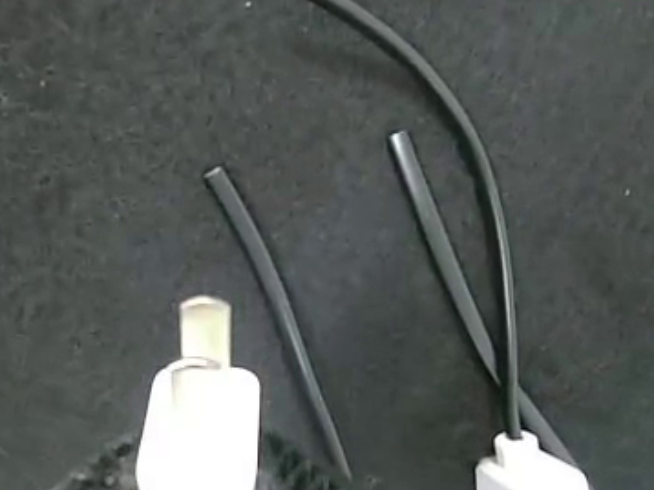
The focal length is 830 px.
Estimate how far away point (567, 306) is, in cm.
21.6
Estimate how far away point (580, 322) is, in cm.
21.9
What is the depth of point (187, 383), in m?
0.115
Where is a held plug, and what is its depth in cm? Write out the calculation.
Location: (200, 439)
Edge pixels: (139, 451), (259, 465)
Apparent size = √((259 - 139)² + (465 - 451)²) = 121 px
Actual size ≈ 1.7 cm
Distance = focal length × actual size / apparent size = 830 × 1.7 / 121 = 11.7 cm
